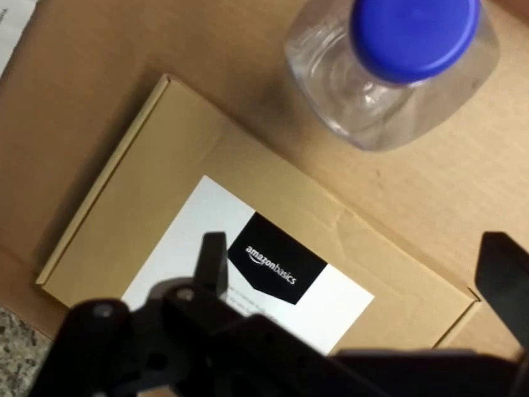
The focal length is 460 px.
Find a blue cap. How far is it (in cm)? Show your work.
Position in the image: (416, 13)
Endpoints: (350, 30), (476, 30)
Size in pixels = 476 - 350 = 126 px
True size: about 2.9 cm
Distance from the camera = focal length * true size / size in pixels = 460 * 2.9 / 126 = 10.6 cm
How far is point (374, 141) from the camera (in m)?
0.171
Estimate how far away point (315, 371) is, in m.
0.083
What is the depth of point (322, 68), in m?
0.159
